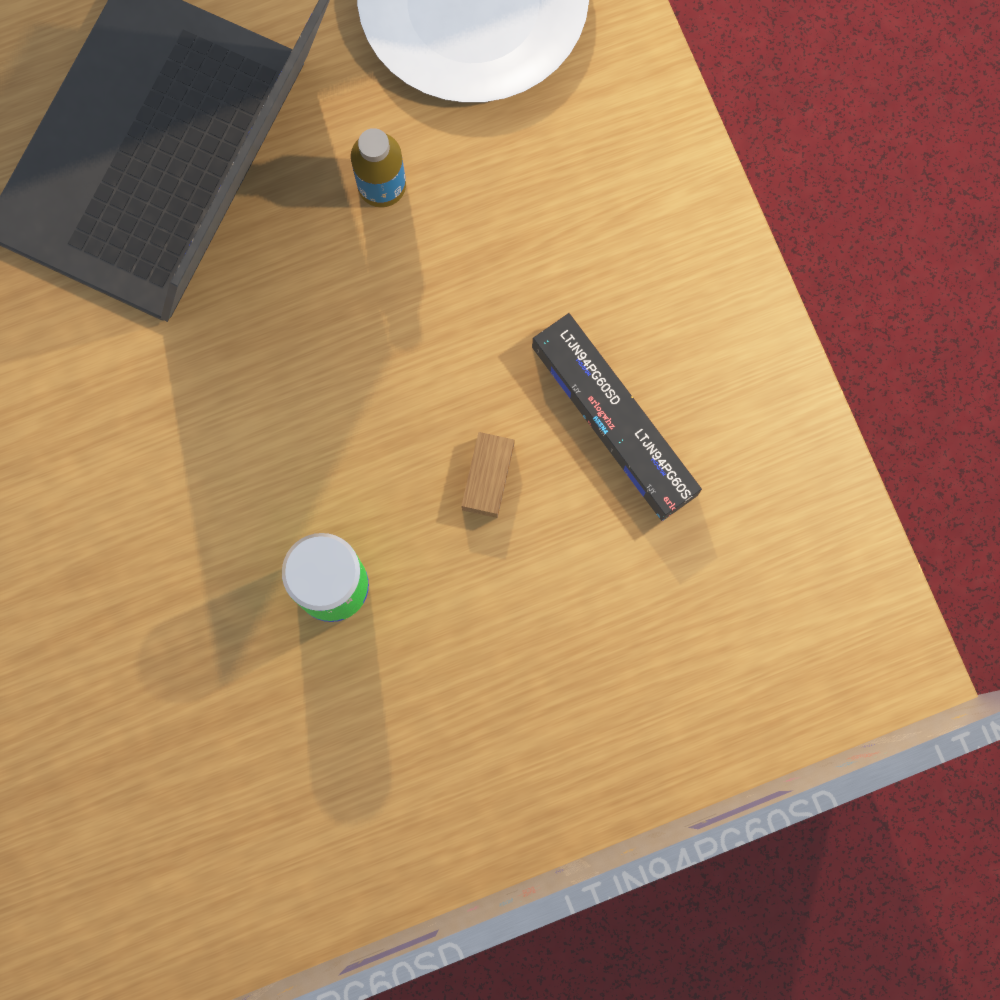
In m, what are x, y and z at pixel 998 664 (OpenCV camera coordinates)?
(0.713, 0.235, 2.355)

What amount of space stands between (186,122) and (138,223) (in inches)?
4.74

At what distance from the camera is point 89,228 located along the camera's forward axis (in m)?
1.715

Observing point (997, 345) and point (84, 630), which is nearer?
point (84, 630)

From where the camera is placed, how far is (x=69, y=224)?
1.717 meters

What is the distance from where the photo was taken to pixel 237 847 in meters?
1.615

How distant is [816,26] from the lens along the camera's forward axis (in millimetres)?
2529

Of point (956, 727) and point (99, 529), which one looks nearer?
point (956, 727)

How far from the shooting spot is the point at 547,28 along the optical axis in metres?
1.757

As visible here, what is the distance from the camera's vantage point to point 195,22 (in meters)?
1.756

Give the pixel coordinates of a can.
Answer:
(325, 577)

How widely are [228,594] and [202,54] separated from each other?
57.7 cm

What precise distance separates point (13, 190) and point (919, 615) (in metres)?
1.031

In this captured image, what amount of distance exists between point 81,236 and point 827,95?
4.181 feet

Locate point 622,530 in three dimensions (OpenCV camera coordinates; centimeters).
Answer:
(12.4, 3.1, 167.0)

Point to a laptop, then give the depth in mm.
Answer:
[147, 148], 1730 mm

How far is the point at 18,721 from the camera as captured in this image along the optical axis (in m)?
1.637

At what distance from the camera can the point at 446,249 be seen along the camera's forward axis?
1.723 meters

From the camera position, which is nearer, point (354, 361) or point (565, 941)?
point (354, 361)
